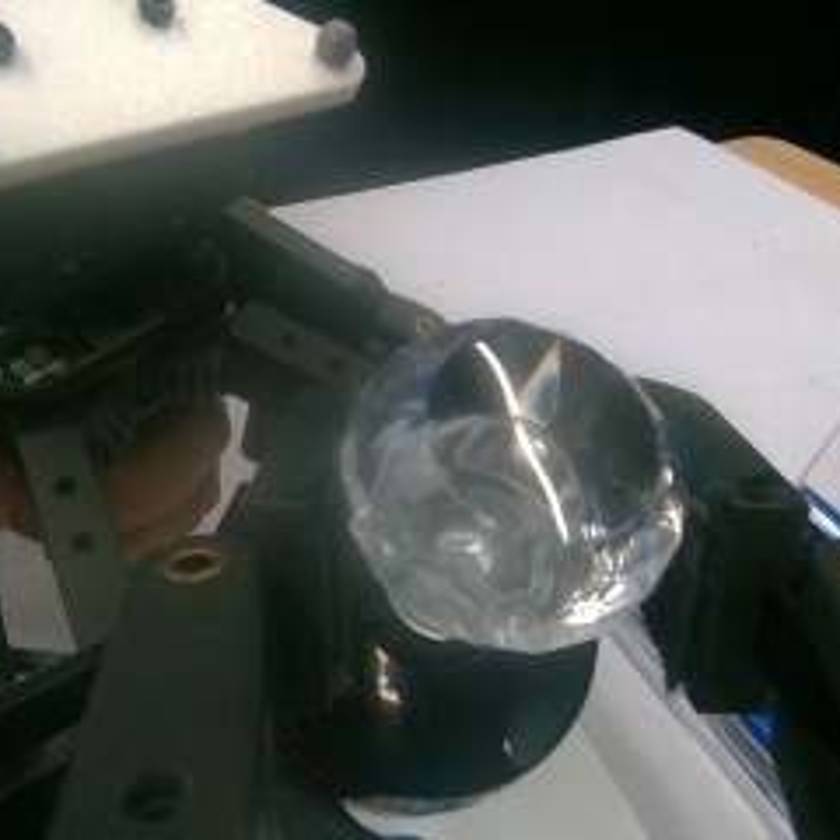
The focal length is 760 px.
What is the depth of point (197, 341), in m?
0.145
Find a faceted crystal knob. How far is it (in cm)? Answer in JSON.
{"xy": [516, 512], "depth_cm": 7.8}
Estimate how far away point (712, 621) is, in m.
0.078
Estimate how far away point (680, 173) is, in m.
0.514
